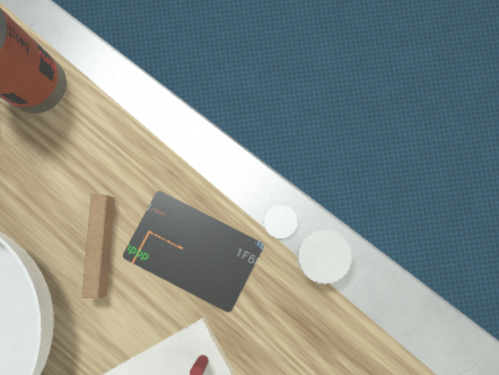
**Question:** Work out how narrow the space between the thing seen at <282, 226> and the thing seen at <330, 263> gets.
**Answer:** 0.008 m

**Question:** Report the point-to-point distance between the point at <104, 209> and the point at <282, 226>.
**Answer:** 0.122 m

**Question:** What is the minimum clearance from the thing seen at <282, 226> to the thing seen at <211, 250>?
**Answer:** 0.008 m

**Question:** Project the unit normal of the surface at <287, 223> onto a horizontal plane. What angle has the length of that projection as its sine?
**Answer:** 0 degrees

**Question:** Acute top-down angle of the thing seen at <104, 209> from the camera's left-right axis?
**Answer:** 87 degrees

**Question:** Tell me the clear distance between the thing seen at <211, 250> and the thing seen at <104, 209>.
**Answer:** 0.009 m

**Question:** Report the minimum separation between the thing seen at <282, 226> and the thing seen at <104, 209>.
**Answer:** 0.106 m

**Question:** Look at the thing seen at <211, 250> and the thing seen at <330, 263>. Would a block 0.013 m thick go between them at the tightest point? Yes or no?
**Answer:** yes

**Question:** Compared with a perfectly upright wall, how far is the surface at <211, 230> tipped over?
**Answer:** 90 degrees

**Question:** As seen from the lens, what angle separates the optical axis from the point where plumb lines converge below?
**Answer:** 8 degrees

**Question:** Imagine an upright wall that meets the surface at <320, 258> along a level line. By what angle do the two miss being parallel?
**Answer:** 90 degrees

